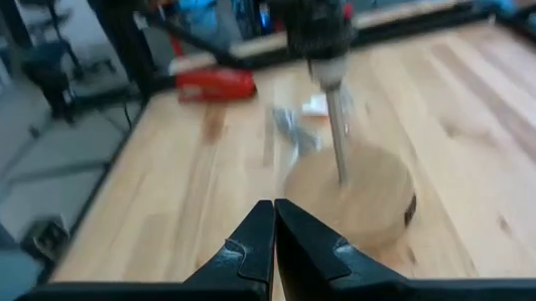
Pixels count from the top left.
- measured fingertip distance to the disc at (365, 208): 24.7 cm
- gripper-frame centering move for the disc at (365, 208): right by 10.3 cm; down by 11.1 cm
